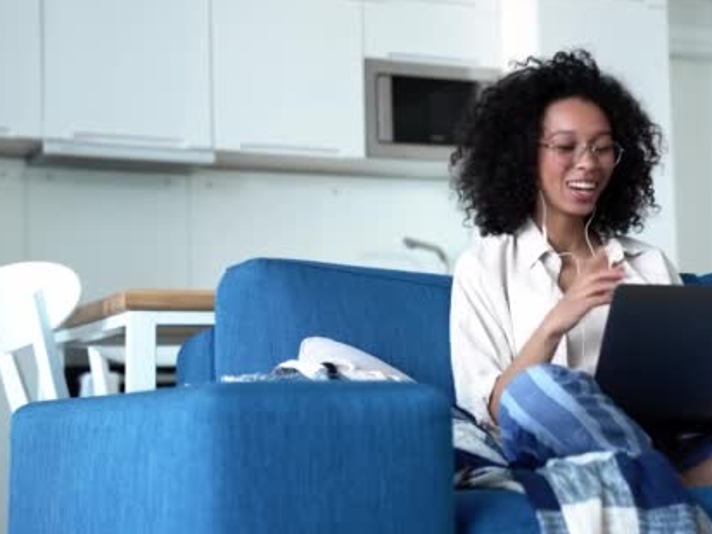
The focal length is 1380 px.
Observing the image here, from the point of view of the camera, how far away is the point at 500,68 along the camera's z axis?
5084mm

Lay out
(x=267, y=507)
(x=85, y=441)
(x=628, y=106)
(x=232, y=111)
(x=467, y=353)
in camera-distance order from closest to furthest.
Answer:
1. (x=267, y=507)
2. (x=85, y=441)
3. (x=467, y=353)
4. (x=628, y=106)
5. (x=232, y=111)

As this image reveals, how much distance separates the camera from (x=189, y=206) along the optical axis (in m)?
4.90

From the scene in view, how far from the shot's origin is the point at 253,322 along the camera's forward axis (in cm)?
205

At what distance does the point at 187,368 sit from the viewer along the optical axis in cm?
241

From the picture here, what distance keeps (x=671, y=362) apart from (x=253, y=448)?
744 mm

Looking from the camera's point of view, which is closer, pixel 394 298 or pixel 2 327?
pixel 394 298

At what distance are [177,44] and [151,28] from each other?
0.33ft

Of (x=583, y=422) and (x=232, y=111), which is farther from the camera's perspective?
(x=232, y=111)

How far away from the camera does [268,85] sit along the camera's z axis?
4.76 metres

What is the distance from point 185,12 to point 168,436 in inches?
135

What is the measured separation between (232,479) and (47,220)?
3.51 metres

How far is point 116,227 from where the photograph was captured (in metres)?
4.80

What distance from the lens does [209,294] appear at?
2.73 metres

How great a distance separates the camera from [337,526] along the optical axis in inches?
53.6

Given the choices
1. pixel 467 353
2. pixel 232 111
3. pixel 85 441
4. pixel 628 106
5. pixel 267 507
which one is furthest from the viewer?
pixel 232 111

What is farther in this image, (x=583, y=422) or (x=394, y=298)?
(x=394, y=298)

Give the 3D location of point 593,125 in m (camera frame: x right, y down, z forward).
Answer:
(0.42, -0.25, 2.41)

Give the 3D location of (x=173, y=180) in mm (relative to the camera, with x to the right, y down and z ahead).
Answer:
(-643, -305, 4893)

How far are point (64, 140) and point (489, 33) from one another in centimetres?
163

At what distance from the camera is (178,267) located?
4.88 meters

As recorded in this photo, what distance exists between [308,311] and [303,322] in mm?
20

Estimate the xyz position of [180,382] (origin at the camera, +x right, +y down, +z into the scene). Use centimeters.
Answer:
(-31, 21, 246)
